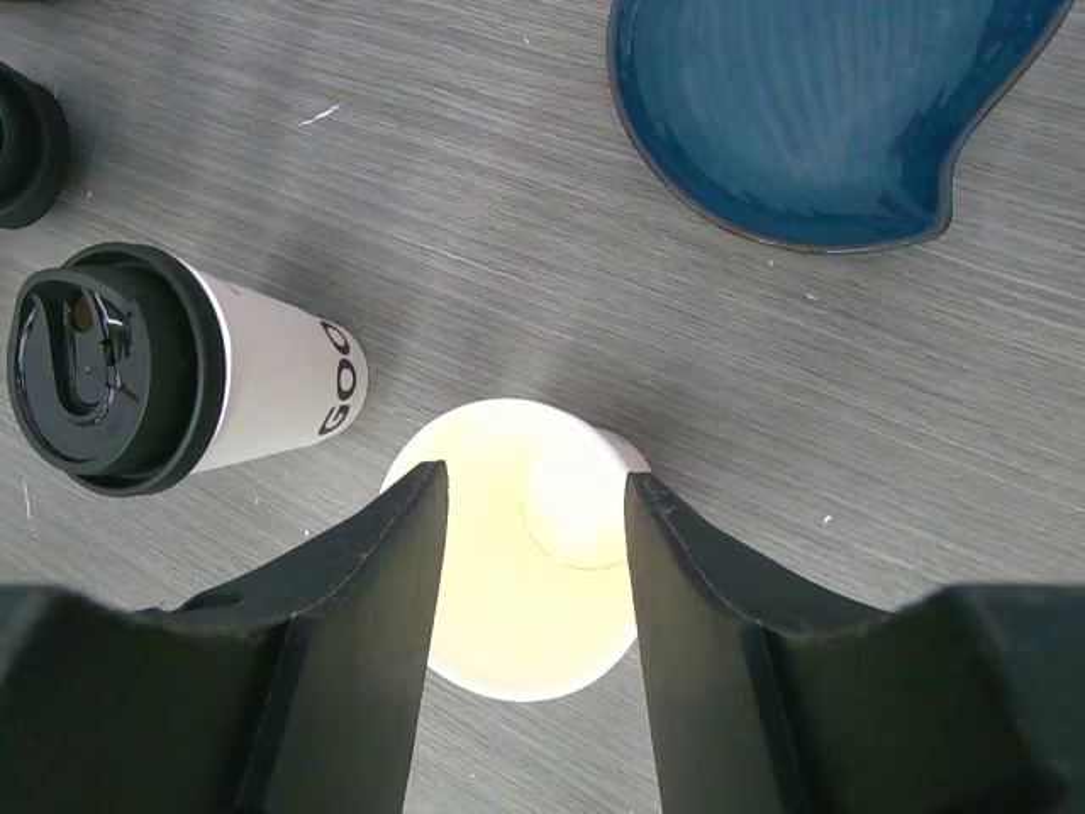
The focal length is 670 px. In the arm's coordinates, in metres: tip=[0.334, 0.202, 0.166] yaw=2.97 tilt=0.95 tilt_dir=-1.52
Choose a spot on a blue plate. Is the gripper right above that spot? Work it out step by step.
Blue plate: at (807, 122)
Spot straight below the gripper: (638, 462)
Gap right in the picture ≈ 0.071 m
Gap up in the picture ≈ 0.136 m
Picture right, in the arm's axes = (cos(yaw), sin(yaw)) = (cos(2.97), sin(2.97)) = (-0.985, 0.171)
Picture up, in the arm's axes = (-sin(yaw), cos(yaw)) = (-0.171, -0.985)
Move = gap right * picture right + gap up * picture up = 0.071 * (-0.985, 0.171) + 0.136 * (-0.171, -0.985) = (-0.093, -0.122) m
New position = tip + move = (0.334, 0.202) + (-0.093, -0.122) = (0.241, 0.080) m
Distance to move = sqrt((-0.093)^2 + (-0.122)^2) = 0.153 m
Lined up (within 0.02 m)? 0.153 >= 0.02, so no
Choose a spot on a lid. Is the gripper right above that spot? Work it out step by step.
Lid: at (114, 348)
Spot straight below the gripper: (638, 462)
Gap right in the picture ≈ -0.153 m
Gap up in the picture ≈ 0.038 m
Picture right, in the arm's axes = (cos(yaw), sin(yaw)) = (cos(2.97), sin(2.97)) = (-0.985, 0.171)
Picture up, in the arm's axes = (-sin(yaw), cos(yaw)) = (-0.171, -0.985)
Move = gap right * picture right + gap up * picture up = -0.153 * (-0.985, 0.171) + 0.038 * (-0.171, -0.985) = (0.144, -0.064) m
New position = tip + move = (0.334, 0.202) + (0.144, -0.064) = (0.478, 0.138) m
Distance to move = sqrt(0.144^2 + (-0.064)^2) = 0.158 m
Lined up (within 0.02 m)? 0.158 >= 0.02, so no
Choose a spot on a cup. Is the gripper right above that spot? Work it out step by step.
Cup: at (156, 372)
Spot straight below the gripper: (638, 462)
Gap right in the picture ≈ -0.131 m
Gap up in the picture ≈ 0.030 m
Picture right, in the arm's axes = (cos(yaw), sin(yaw)) = (cos(2.97), sin(2.97)) = (-0.985, 0.171)
Picture up, in the arm's axes = (-sin(yaw), cos(yaw)) = (-0.171, -0.985)
Move = gap right * picture right + gap up * picture up = -0.131 * (-0.985, 0.171) + 0.030 * (-0.171, -0.985) = (0.124, -0.052) m
New position = tip + move = (0.334, 0.202) + (0.124, -0.052) = (0.458, 0.150) m
Distance to move = sqrt(0.124^2 + (-0.052)^2) = 0.134 m
Lined up (within 0.02 m)? 0.134 >= 0.02, so no
